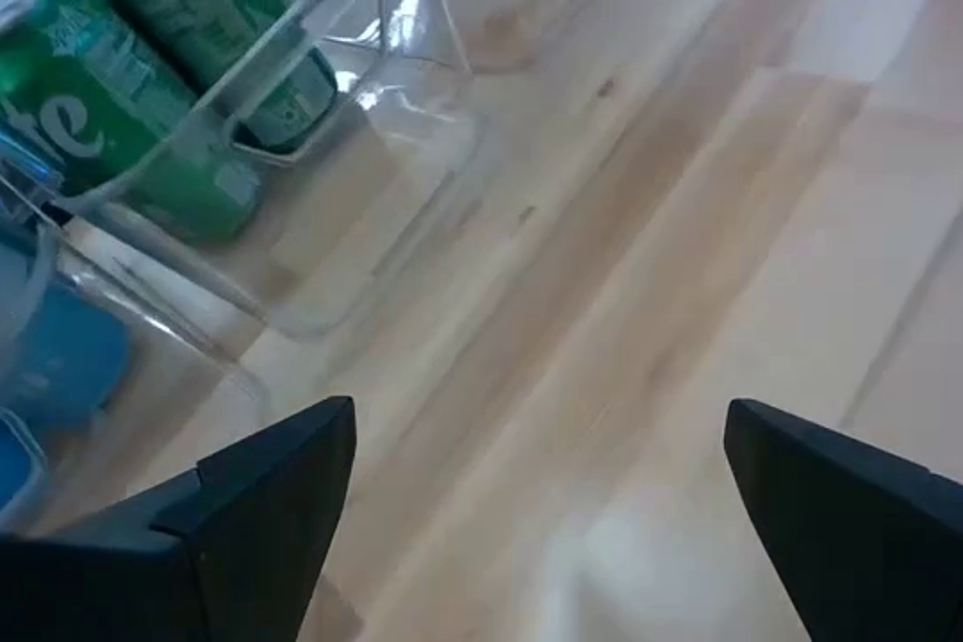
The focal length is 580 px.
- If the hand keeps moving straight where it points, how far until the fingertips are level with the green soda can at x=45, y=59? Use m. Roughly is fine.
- 0.14 m in the pointing direction.
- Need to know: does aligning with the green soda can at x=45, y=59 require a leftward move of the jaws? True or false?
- True
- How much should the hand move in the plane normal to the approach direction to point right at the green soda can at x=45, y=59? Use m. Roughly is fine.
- Move 0.18 m to the left and 0.08 m up.
